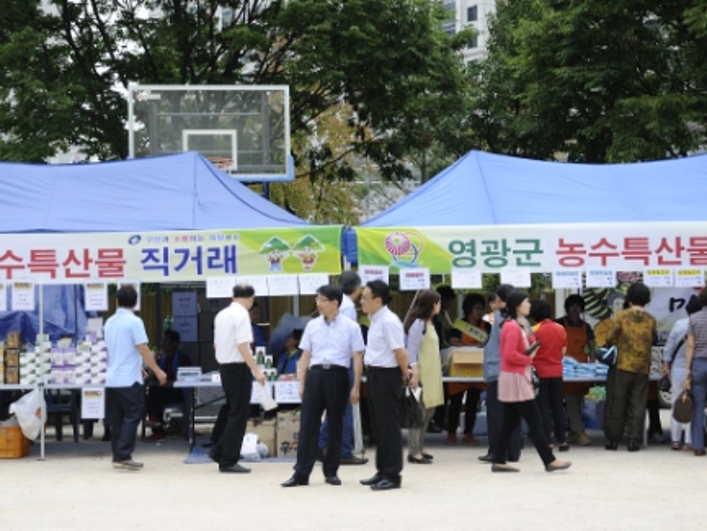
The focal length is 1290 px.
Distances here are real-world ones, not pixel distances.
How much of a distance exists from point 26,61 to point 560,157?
19.4 meters

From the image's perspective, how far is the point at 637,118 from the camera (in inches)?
929

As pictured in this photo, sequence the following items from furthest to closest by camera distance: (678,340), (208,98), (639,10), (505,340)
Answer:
(639,10)
(208,98)
(678,340)
(505,340)

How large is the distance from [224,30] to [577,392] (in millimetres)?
14782

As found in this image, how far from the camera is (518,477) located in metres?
11.3

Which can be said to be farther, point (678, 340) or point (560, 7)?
point (560, 7)

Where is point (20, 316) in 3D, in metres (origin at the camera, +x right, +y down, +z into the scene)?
(-4.35, 0.66, 16.73)

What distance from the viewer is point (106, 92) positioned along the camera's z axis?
25957mm

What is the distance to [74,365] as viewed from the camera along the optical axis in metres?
13.2

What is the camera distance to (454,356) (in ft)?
45.8

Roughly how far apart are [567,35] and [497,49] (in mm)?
7007

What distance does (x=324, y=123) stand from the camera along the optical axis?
35.7m

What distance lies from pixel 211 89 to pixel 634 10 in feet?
30.1

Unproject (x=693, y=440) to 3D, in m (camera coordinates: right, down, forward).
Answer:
(3.48, 1.79, 13.26)

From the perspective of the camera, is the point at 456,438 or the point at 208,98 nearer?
the point at 456,438

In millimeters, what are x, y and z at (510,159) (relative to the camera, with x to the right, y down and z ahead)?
(1929, -1306, 15883)

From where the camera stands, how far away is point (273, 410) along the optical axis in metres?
13.4

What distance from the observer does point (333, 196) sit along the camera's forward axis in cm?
3743

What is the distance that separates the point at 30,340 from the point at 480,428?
5963 millimetres

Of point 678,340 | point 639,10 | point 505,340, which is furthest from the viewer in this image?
point 639,10

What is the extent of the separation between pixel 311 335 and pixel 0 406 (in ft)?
16.6

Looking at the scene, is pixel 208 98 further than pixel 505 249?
Yes

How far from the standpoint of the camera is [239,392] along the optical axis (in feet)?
37.5
